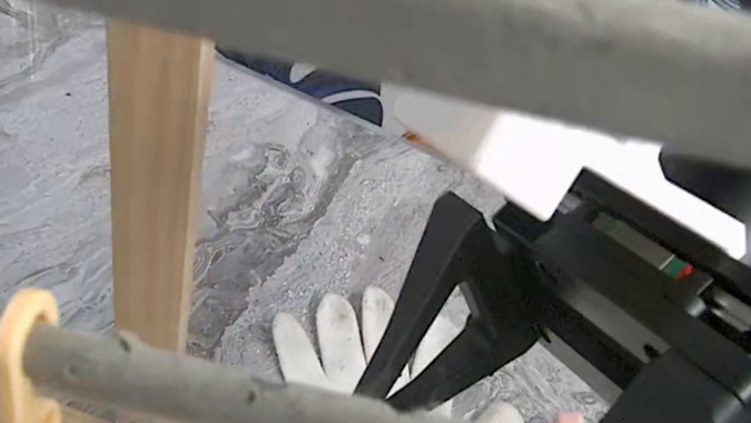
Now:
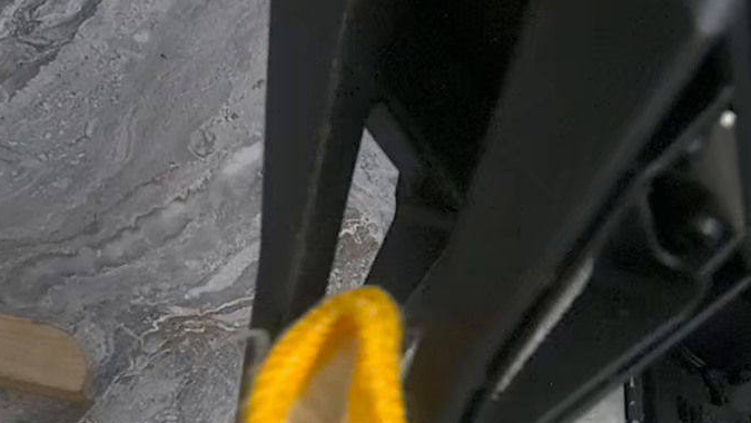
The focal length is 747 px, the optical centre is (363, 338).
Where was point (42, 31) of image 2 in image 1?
[285, 225]
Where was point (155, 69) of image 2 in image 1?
[376, 271]
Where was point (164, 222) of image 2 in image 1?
hidden
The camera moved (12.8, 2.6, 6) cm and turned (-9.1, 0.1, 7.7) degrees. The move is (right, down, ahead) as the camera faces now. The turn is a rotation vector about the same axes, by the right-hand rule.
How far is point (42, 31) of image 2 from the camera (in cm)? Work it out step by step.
Same point in image 1: (285, 225)
Lens distortion: small, but non-square pixels can throw off triangulation
Depth by eye ≈ 47.2 cm
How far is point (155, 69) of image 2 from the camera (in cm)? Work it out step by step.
Same point in image 1: (376, 271)
Lens distortion: small, but non-square pixels can throw off triangulation
Depth by eye ≈ 47.4 cm
